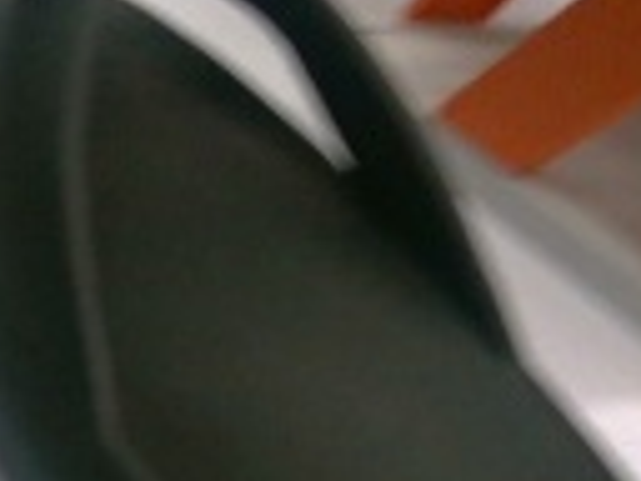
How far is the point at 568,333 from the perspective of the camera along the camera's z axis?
0.275 meters

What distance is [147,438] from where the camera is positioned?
159mm

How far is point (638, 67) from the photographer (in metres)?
0.283

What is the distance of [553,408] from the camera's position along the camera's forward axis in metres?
0.198

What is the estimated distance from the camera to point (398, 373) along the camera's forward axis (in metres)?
0.195

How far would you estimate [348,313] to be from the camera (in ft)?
0.685

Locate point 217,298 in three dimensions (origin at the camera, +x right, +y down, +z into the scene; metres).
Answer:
(-0.019, 0.011, 0.201)

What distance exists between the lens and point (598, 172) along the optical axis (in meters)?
0.337

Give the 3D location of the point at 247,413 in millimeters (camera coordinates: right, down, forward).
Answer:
(-12, 27, 173)

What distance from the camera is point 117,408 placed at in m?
0.160

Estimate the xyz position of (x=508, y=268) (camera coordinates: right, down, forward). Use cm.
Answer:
(4.6, 0.8, 29.7)

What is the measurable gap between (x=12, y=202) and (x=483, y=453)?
88 mm

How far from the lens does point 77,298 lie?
0.167 m
